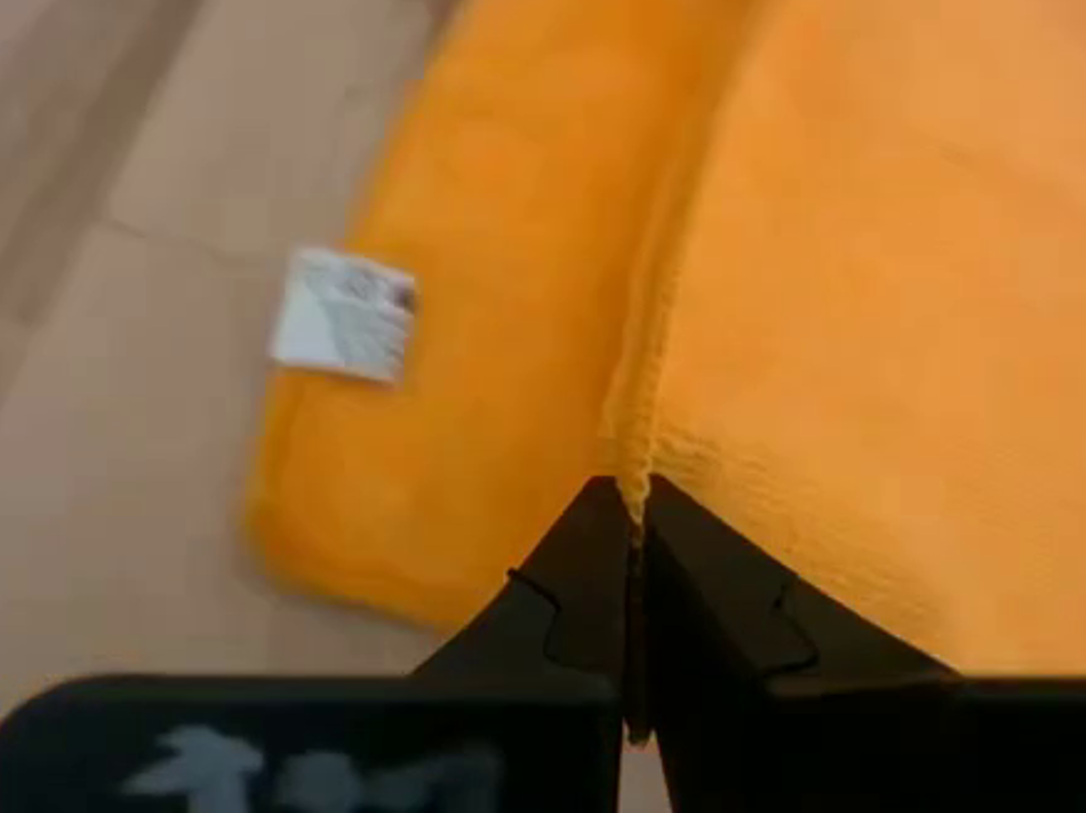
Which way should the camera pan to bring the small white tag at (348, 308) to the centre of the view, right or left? left
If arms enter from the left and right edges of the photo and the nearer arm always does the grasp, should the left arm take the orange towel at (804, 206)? no
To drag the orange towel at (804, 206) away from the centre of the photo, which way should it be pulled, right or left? right
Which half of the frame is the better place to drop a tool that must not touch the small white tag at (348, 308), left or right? right
